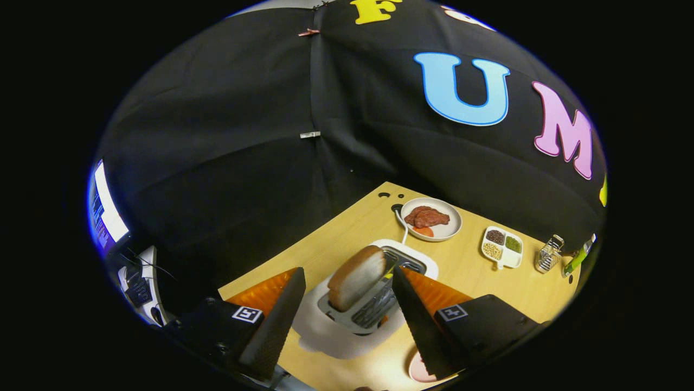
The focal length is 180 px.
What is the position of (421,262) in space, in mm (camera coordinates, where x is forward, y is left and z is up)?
(219, -95, -93)

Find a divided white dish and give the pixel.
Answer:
(503, 248)

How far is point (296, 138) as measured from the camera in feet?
2.242

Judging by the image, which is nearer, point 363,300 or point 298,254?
point 363,300

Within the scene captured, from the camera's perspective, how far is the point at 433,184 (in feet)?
2.103

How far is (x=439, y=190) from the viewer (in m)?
0.634

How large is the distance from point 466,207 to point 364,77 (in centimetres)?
71.4

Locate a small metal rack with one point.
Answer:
(548, 254)

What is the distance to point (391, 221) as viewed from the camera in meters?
0.539

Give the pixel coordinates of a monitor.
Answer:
(105,214)

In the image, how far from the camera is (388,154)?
70.5cm

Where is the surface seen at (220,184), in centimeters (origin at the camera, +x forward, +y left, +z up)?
(51.4, 47.4, 7.7)

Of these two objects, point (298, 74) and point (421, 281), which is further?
point (298, 74)

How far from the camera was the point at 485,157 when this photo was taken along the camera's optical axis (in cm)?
44.7

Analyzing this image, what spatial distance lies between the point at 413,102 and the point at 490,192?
0.455 meters

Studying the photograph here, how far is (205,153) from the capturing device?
430 millimetres

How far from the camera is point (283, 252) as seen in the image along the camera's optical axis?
1.465ft

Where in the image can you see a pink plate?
(417, 372)

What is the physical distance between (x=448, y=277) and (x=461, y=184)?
0.395m

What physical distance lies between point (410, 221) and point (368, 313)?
390 mm

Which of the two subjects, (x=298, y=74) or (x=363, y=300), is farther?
(x=298, y=74)

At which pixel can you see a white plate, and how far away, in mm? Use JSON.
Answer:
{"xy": [452, 225], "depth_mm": 483}

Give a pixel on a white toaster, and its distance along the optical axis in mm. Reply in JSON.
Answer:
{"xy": [347, 320], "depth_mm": 152}
